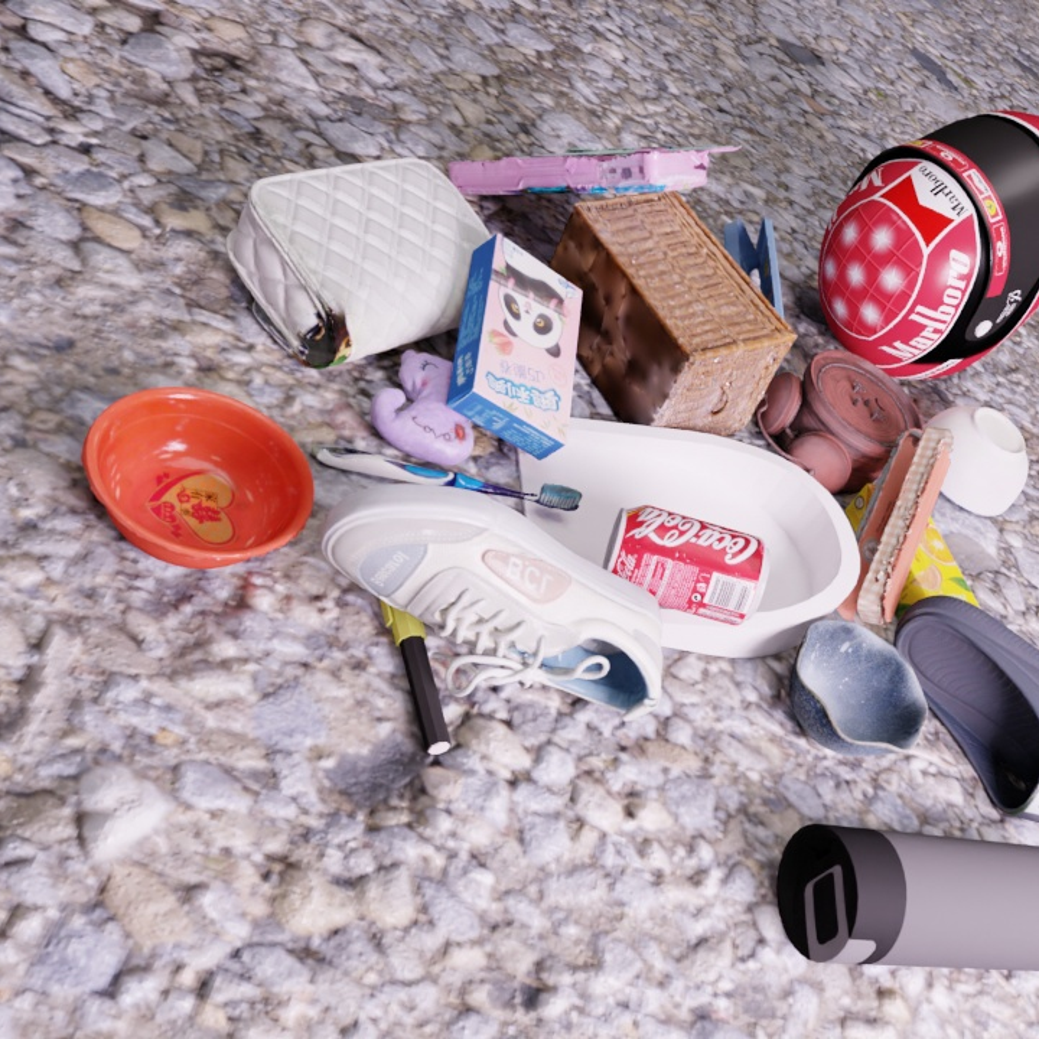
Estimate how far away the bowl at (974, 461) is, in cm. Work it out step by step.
Edge pixels: (977, 406), (977, 515)
Physical span parallel to the image plane ≈ 10.4 cm
Apparent span = 515 - 406 = 109 px
Focal length ≈ 1320 px
Distance from the camera = focal length * physical span / apparent span = 1320 * 10.4 / 109 = 125.9 cm
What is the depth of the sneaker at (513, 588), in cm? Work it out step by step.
Edge pixels: (335, 509), (653, 706)
Physical span parallel to the image plane ≈ 22.7 cm
Apparent span = sqrt((653 - 335)^2 + (706 - 509)^2) = 374 px
Distance from the camera = focal length * physical span / apparent span = 1320 * 22.7 / 374 = 80.1 cm
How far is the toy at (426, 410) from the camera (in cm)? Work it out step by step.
Edge pixels: (423, 351), (424, 461)
Physical span parallel to the image plane ≈ 7.8 cm
Apparent span = sqrt((424 - 423)^2 + (461 - 351)^2) = 110 px
Distance from the camera = focal length * physical span / apparent span = 1320 * 7.8 / 110 = 93.6 cm
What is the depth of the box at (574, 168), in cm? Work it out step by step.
Edge pixels: (448, 176), (708, 168)
Physical span parallel to the image plane ≈ 22.3 cm
Apparent span = sqrt((708 - 448)^2 + (176 - 168)^2) = 260 px
Distance from the camera = focal length * physical span / apparent span = 1320 * 22.3 / 260 = 113.2 cm
